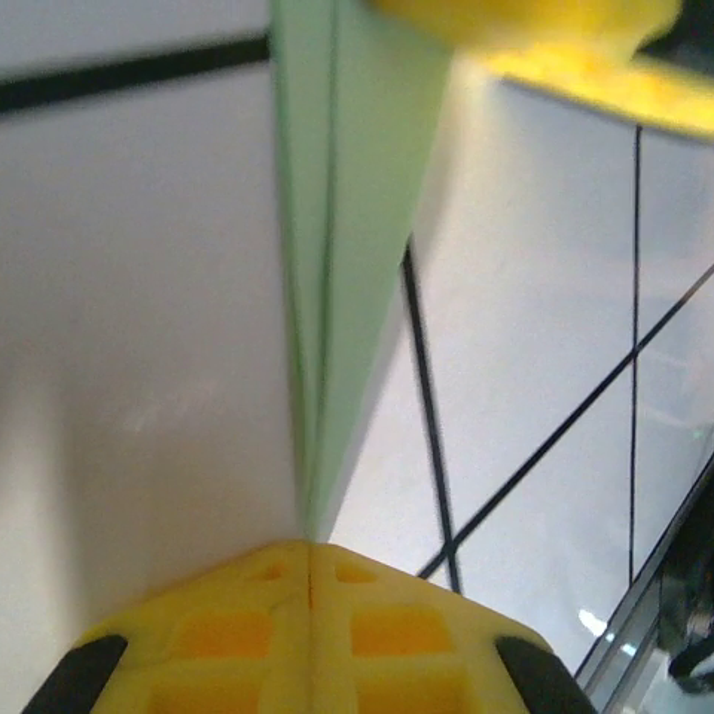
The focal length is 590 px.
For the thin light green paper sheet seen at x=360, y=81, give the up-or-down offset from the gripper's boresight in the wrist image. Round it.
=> 7 cm up.
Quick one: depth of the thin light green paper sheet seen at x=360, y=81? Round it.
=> Roughly 8 cm.
